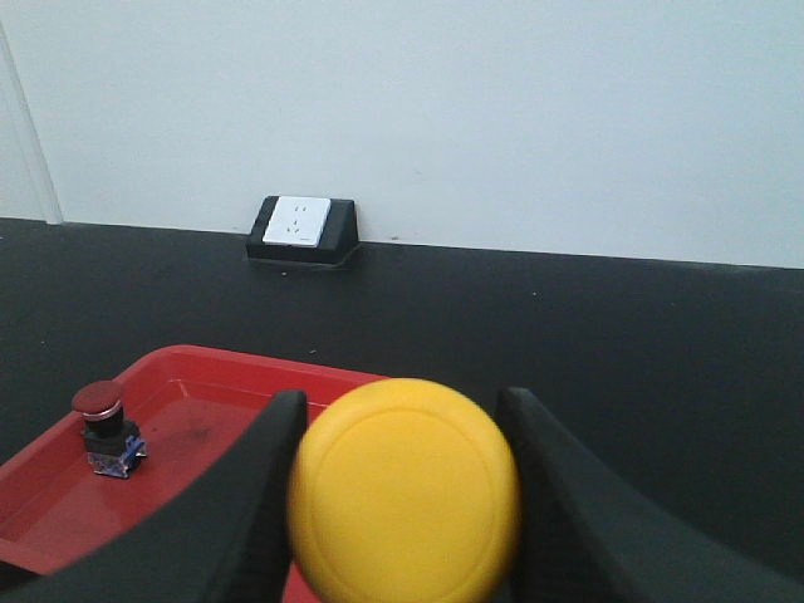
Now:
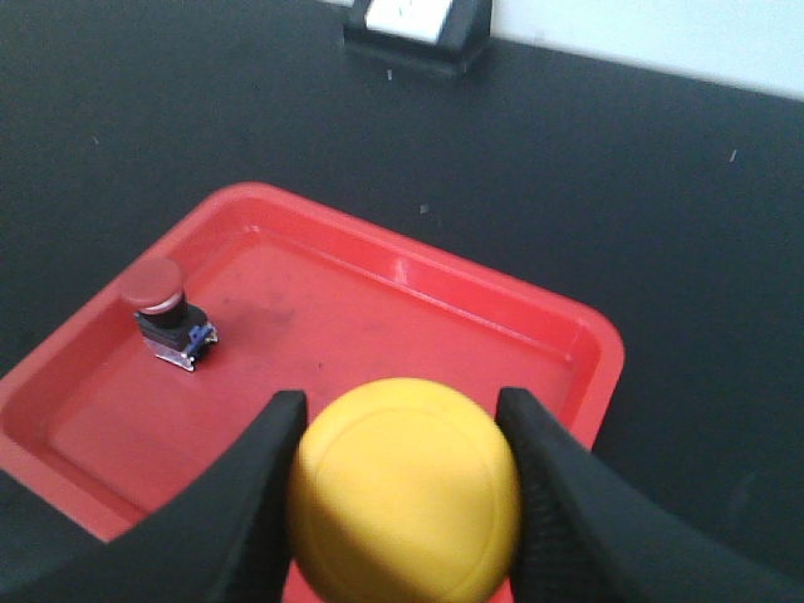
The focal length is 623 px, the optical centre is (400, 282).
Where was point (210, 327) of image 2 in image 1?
[142, 440]
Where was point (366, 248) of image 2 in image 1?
[267, 374]
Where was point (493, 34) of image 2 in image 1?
[362, 241]
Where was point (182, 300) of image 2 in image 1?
[121, 412]
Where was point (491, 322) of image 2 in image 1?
hidden
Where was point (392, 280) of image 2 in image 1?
hidden
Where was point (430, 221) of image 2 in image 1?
[318, 357]
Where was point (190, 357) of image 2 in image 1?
[125, 465]
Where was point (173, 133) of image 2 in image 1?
[109, 329]
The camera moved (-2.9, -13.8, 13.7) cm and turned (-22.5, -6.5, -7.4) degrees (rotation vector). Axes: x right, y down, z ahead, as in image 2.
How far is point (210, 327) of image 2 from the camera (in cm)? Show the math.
Same point in image 1: (142, 440)
Lens distortion: small
Without the rotation = (142, 440) rotated by (22.5, 6.5, 7.4) degrees = (223, 162)
Disparity in y = 162 - 327 = -165 px
Pixels from centre = 162 - 282 = -120 px
Depth = (focal length × move down - pixels from centre × move ahead) / disparity = (623 × (-13.8) - (-120) × 13.7) / (-165) = (-8597.4 - (-1644)) / (-165) = -6953.4 / (-165) = 42.1 cm
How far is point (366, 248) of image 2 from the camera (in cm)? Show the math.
Same point in image 1: (267, 374)
Lens distortion: small
Without the rotation = (267, 374) rotated by (22.5, 6.5, 7.4) degrees = (343, 113)
Disparity in y = 113 - 248 = -135 px
Pixels from centre = 113 - 282 = -169 px
Depth = (focal length × move down - pixels from centre × move ahead) / disparity = (623 × (-13.8) - (-169) × 13.7) / (-135) = (-8597.4 - (-2315.3)) / (-135) = -6282.1 / (-135) = 46.5 cm
